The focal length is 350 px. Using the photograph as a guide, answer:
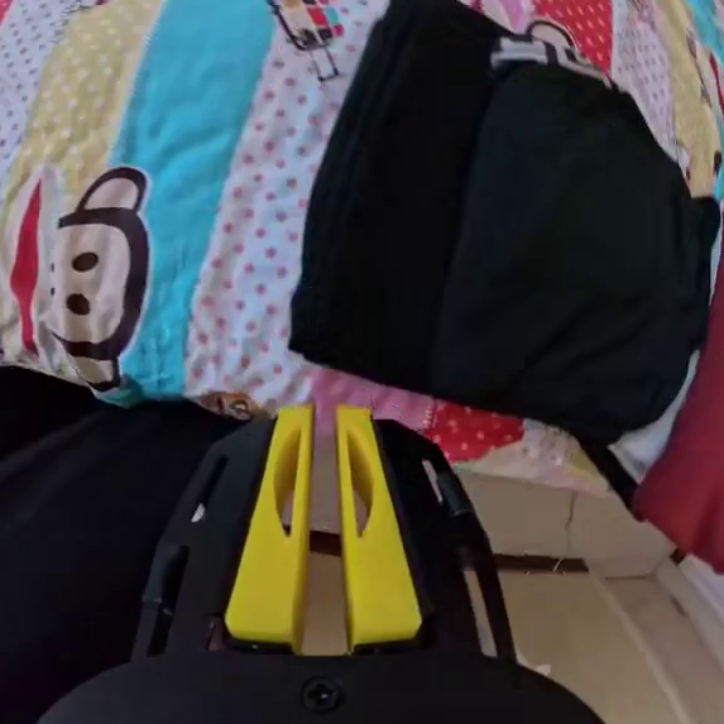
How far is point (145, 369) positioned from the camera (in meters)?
0.243

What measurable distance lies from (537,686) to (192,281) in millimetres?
266

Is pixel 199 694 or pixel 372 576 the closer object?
pixel 199 694

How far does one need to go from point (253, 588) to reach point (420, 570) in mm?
34

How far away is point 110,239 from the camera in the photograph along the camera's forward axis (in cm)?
21.9

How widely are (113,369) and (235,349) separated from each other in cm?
11.3

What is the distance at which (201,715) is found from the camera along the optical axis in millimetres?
30

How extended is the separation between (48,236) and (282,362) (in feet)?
0.755

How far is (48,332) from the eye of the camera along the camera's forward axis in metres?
0.232

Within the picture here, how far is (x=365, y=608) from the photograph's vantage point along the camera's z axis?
0.185 feet

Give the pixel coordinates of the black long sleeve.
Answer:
[499, 220]

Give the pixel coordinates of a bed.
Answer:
(196,56)

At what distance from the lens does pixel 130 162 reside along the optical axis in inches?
8.18

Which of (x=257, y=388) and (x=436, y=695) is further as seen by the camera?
(x=257, y=388)

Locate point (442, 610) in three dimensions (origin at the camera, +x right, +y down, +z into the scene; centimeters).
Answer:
(1.7, 4.6, 5.6)

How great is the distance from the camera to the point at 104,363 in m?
0.239

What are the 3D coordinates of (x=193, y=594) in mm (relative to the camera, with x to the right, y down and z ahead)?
(-32, 45, 54)

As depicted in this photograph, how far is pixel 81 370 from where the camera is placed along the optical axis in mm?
238
